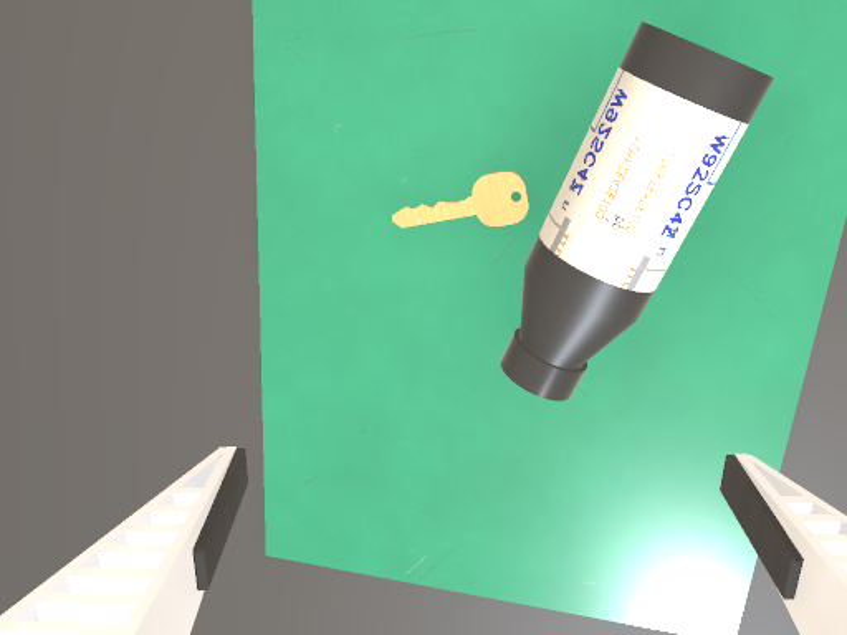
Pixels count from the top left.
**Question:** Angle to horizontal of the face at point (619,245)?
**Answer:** 4°

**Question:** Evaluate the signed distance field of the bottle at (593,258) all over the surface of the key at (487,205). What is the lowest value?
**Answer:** 13 mm

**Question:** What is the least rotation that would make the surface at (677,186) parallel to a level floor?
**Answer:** 24°

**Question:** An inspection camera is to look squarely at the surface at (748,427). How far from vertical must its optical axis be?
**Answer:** 0°

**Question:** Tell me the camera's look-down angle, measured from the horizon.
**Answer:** 66°

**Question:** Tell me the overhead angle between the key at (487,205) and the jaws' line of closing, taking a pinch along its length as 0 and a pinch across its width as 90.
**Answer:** 14°

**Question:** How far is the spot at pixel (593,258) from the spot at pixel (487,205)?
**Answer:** 59 mm

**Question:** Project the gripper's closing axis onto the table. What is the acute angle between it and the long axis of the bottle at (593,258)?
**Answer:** 69°

